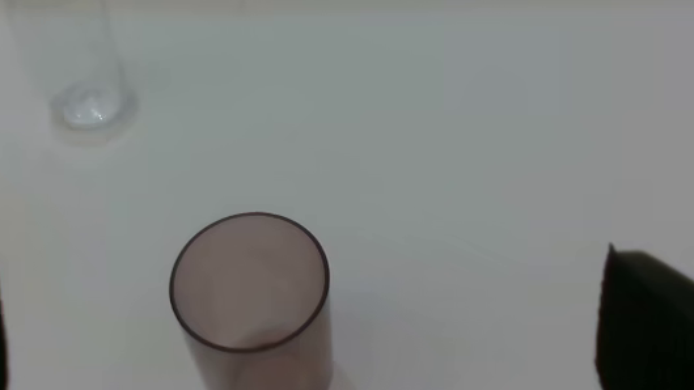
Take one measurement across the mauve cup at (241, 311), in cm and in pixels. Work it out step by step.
Physical size ≈ 6.5 cm
Opposite edges: (175, 313), (328, 309)
Size in pixels = sqrt((328 - 175)^2 + (313 - 309)^2) = 153 px
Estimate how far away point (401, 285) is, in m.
0.442
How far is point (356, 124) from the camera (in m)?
0.535
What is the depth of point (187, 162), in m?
0.520
